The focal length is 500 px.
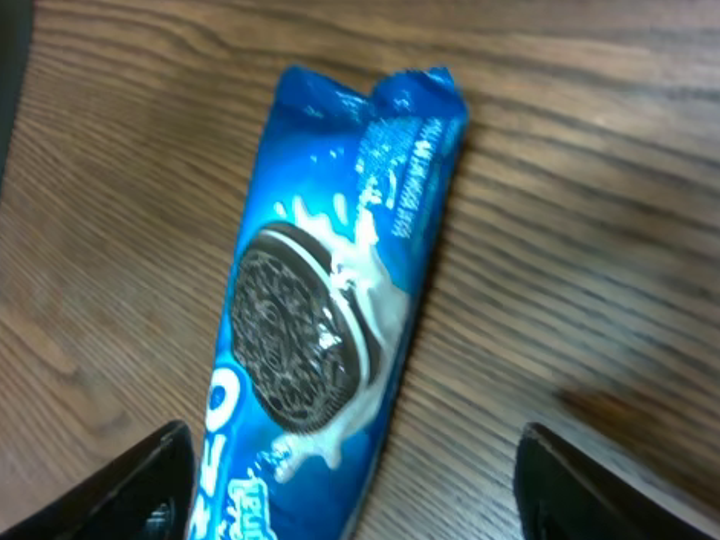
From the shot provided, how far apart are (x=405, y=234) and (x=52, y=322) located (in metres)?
0.205

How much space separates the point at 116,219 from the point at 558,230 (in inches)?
6.87

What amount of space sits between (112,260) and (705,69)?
20.8cm

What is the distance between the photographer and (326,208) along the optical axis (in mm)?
113

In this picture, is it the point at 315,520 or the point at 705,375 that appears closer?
the point at 705,375

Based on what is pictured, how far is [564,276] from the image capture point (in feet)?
0.366

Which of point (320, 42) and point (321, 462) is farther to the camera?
point (320, 42)

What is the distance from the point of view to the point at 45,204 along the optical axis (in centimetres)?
24.0

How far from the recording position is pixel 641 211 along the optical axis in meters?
0.103

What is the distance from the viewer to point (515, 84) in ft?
0.384

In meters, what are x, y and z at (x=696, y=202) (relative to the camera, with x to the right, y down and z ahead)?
(0.066, -0.013, 0.098)

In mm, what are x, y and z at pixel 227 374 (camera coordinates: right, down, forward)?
(-34, 27, 128)

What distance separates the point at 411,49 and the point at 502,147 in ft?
0.124

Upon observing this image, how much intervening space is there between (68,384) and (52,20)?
17.6 cm

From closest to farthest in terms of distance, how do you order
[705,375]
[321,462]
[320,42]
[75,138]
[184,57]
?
[705,375] < [321,462] < [320,42] < [184,57] < [75,138]

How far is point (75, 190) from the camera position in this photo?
22.4 centimetres

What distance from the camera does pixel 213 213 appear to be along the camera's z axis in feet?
0.570

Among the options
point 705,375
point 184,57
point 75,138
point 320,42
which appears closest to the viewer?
point 705,375

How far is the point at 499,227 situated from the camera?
0.119 meters

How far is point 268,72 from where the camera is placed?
160mm

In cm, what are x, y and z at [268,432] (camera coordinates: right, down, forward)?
(-2.2, 3.9, 12.0)

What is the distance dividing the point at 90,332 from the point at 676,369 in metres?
0.218

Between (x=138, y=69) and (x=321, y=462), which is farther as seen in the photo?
(x=138, y=69)
